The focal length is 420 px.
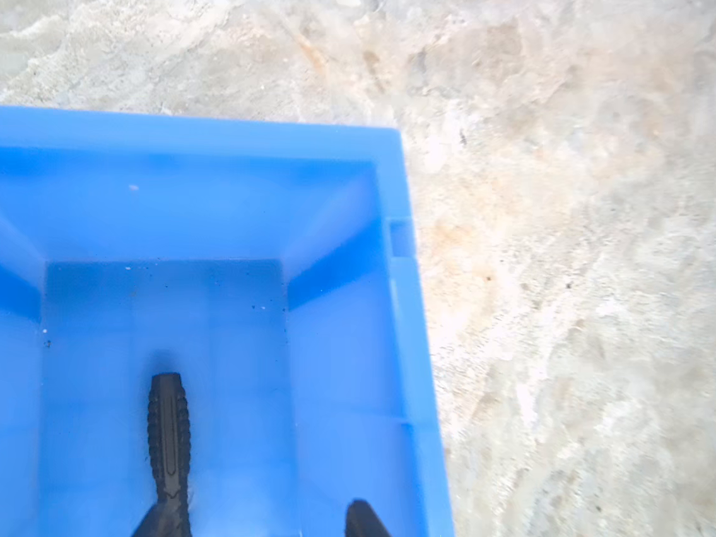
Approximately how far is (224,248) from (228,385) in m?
0.07

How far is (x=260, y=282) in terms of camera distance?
230 millimetres

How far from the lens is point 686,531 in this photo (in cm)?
32.3

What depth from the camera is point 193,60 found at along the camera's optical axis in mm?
244

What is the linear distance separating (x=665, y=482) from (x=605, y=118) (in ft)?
0.80

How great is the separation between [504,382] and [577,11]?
29.1 cm

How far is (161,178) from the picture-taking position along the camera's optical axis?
13.2 centimetres

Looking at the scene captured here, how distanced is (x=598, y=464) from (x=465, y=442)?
0.315 ft

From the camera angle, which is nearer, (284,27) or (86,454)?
(86,454)

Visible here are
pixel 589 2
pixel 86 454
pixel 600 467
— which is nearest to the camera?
pixel 86 454

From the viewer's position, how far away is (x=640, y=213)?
0.37 metres

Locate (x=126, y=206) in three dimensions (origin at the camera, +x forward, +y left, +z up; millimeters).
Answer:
(145, 87, 22)

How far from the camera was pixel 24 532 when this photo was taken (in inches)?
5.92

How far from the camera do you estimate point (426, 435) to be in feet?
0.44

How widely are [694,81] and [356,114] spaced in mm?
316

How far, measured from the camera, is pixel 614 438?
0.32 meters

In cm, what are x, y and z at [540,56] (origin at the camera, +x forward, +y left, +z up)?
(36.5, -13.2, 15.0)

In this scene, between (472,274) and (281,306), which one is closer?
(281,306)

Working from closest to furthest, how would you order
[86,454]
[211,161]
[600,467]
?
[211,161] → [86,454] → [600,467]

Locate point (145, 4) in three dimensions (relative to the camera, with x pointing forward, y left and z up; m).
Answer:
(0.238, 0.129, 0.151)

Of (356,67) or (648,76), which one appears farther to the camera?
(648,76)

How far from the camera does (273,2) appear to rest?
0.28 m

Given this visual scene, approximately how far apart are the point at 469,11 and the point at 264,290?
258mm
